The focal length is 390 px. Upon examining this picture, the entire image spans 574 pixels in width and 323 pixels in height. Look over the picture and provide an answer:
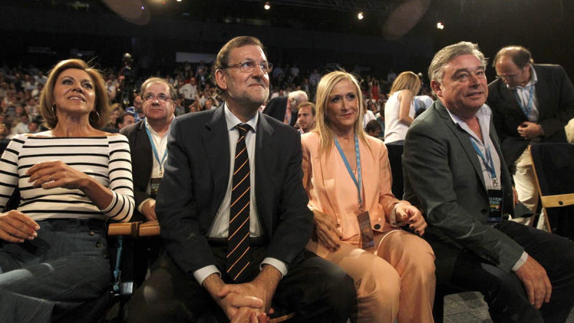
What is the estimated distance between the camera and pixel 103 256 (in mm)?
1533

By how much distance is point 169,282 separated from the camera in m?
1.35

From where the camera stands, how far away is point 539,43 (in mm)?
9055

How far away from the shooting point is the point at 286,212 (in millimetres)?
1527

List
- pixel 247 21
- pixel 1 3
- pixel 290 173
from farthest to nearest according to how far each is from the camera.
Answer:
pixel 247 21, pixel 1 3, pixel 290 173

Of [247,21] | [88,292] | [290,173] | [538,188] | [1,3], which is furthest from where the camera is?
[247,21]

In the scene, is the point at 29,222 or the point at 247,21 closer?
the point at 29,222

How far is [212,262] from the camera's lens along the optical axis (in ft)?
4.47

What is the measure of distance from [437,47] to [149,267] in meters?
14.0

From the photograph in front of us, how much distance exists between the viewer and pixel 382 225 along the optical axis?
5.78ft

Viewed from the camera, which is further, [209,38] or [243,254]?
[209,38]

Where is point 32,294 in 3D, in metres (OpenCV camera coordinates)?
(-0.80, 0.42, 1.22)

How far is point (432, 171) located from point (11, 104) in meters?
9.03

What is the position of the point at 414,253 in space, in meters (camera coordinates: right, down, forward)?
(0.50, 0.36, 1.51)

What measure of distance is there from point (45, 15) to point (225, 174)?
14.4m

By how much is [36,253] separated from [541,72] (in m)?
3.30

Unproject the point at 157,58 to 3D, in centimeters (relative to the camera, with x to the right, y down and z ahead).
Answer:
(-467, -372, 1397)

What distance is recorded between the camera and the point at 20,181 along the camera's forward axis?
5.33 feet

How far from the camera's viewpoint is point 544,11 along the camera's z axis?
8.78 m

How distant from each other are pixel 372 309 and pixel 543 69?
248 centimetres

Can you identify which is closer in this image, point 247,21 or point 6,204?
point 6,204

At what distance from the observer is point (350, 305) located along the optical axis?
1.36 meters

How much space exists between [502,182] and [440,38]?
1355 centimetres
